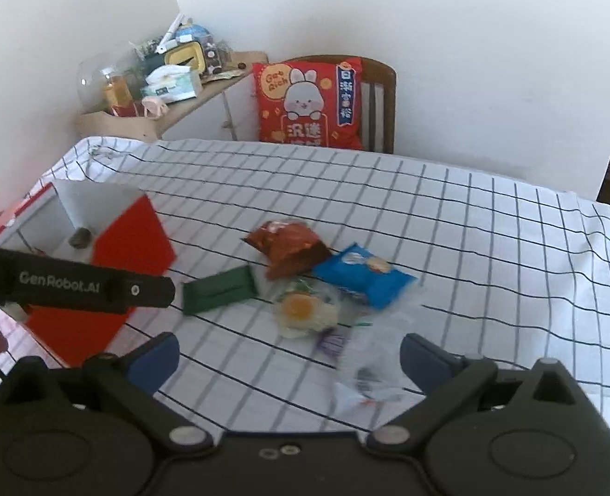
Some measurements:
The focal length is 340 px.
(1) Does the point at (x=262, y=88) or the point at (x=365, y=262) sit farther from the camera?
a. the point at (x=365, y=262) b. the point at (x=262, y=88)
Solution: b
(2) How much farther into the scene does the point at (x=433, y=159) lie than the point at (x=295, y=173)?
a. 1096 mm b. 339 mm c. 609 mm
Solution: c
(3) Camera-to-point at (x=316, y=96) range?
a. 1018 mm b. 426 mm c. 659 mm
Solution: a
